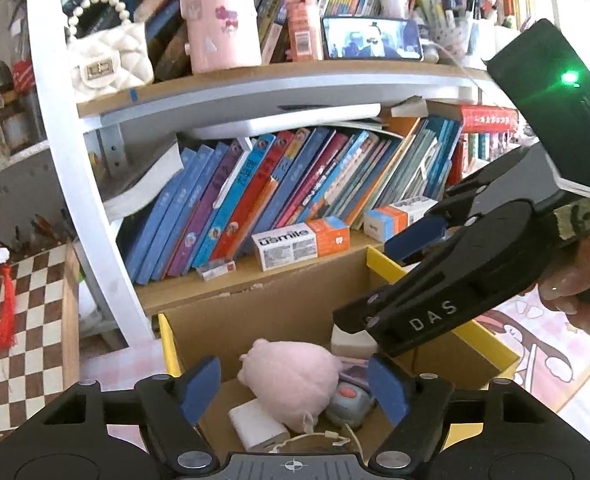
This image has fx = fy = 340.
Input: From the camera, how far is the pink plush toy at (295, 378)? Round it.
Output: 27 centimeters.
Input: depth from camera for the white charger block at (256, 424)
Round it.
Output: 28 centimeters.
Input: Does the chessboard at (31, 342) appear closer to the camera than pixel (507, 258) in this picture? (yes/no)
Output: No.
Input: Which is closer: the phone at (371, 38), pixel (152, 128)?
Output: The phone at (371, 38).
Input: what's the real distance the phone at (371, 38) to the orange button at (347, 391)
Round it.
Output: 46 centimeters.
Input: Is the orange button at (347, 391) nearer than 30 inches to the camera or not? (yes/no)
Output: Yes.
